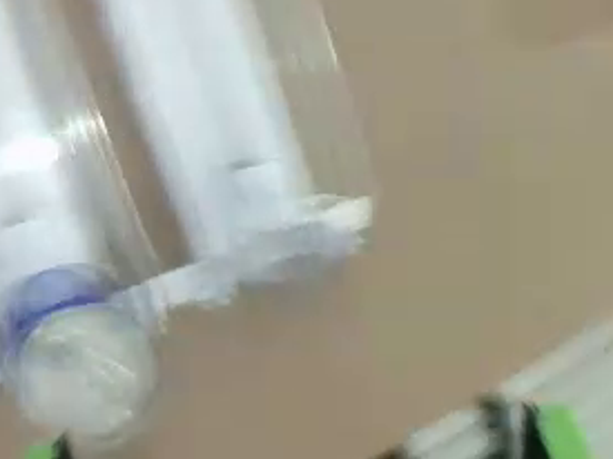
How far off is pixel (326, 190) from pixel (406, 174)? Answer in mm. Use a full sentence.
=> In the real scene, pixel (406, 174) and pixel (326, 190) are separated by 52 millimetres, point to point.
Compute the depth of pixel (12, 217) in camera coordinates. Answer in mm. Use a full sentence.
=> The camera sees pixel (12, 217) at a depth of 373 millimetres.
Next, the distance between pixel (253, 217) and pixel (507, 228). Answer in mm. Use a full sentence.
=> The vector from pixel (253, 217) to pixel (507, 228) has a length of 173 millimetres.
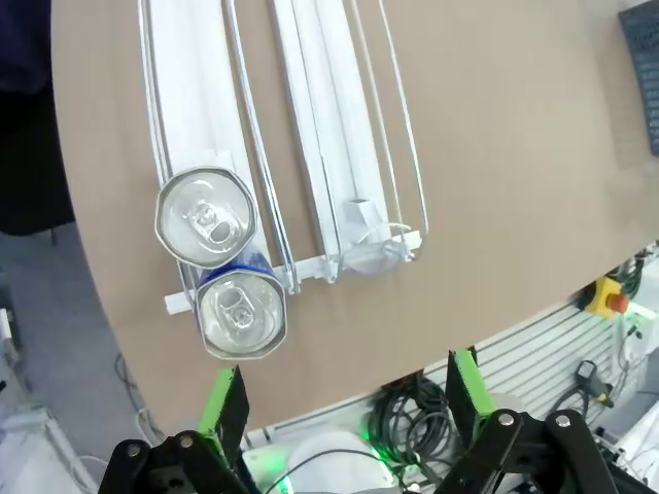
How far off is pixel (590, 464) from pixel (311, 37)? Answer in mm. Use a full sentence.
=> In the real scene, pixel (311, 37) and pixel (590, 464) are separated by 356 millimetres, point to point.
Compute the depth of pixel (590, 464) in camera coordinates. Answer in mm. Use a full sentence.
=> The camera sees pixel (590, 464) at a depth of 69 millimetres.
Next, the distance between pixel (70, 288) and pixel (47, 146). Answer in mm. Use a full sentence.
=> The vector from pixel (70, 288) to pixel (47, 146) has a length of 606 millimetres.
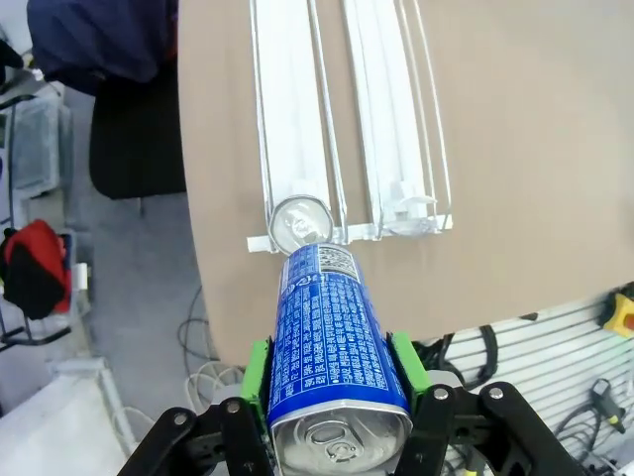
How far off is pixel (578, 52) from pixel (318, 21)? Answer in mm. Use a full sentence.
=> In the real scene, pixel (318, 21) and pixel (578, 52) are separated by 421 millimetres, point to point.
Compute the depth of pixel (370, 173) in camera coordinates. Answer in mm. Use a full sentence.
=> The camera sees pixel (370, 173) at a depth of 407 millimetres.
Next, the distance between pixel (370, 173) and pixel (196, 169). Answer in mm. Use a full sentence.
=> The vector from pixel (370, 173) to pixel (196, 169) has a length of 207 millimetres.
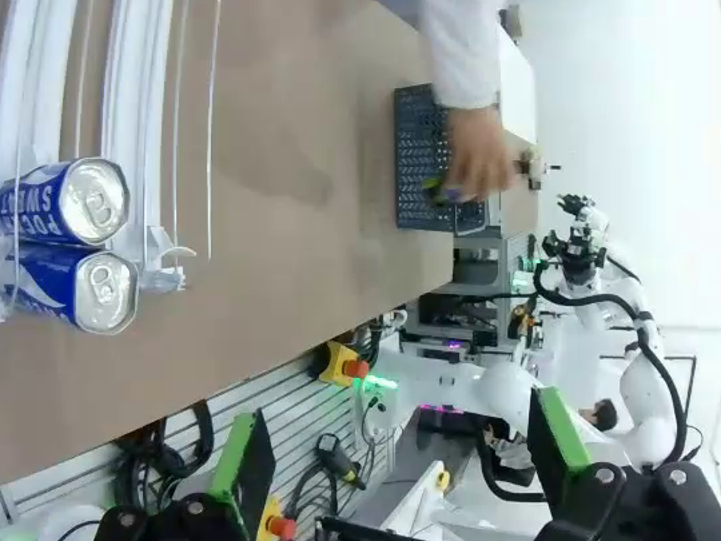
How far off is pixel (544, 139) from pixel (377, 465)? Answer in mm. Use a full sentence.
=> In the real scene, pixel (377, 465) and pixel (544, 139) are separated by 3349 millimetres, point to point.
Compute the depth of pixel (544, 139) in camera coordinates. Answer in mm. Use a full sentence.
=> The camera sees pixel (544, 139) at a depth of 3744 millimetres.
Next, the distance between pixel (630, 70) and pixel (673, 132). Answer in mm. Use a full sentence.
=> The vector from pixel (630, 70) to pixel (673, 132) has a length of 615 millimetres.
